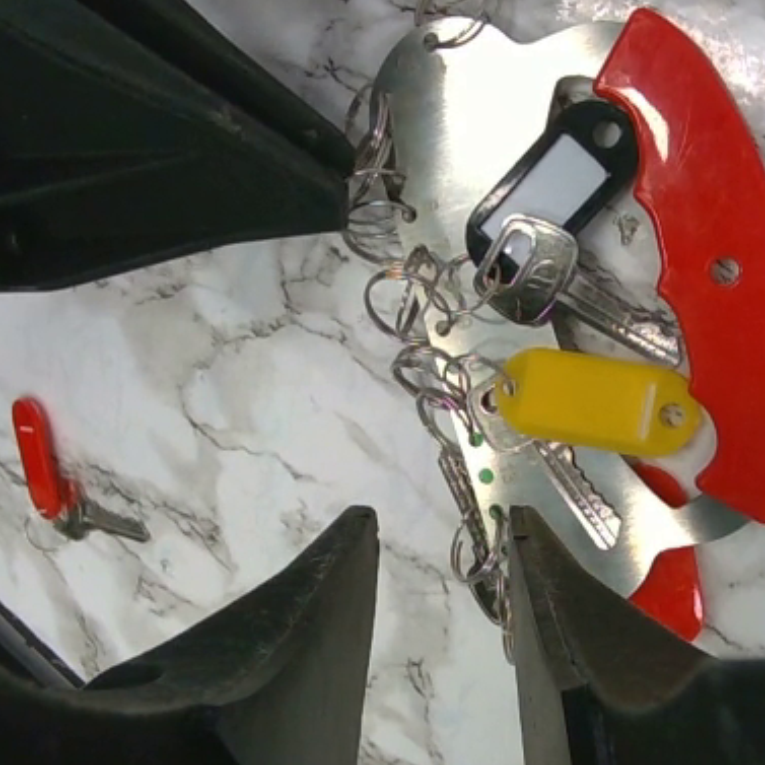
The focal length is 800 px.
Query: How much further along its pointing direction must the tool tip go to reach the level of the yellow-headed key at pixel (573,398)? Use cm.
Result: Estimated 4.7 centimetres.
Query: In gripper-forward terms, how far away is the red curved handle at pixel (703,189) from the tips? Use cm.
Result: 6.9 centimetres forward.
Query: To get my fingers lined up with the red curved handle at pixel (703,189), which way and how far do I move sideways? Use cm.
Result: Should be 5.7 centimetres right.
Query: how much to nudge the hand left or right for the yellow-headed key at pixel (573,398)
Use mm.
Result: Something like 31 millimetres right.
